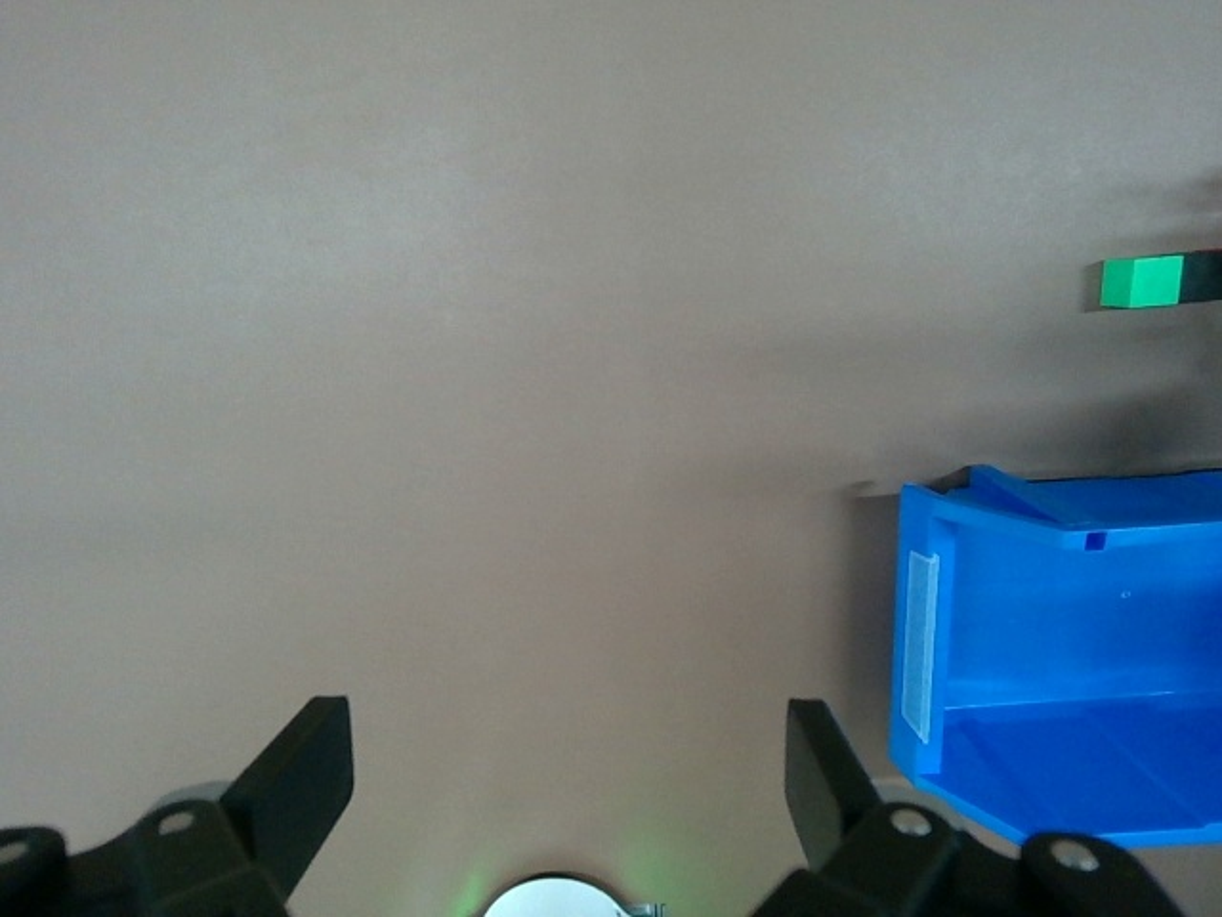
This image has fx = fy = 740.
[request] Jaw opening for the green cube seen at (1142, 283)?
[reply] 1.4 inches
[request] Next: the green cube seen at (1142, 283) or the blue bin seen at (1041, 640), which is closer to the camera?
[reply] the green cube
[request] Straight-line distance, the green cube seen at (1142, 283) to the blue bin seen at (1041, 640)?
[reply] 11.8 inches
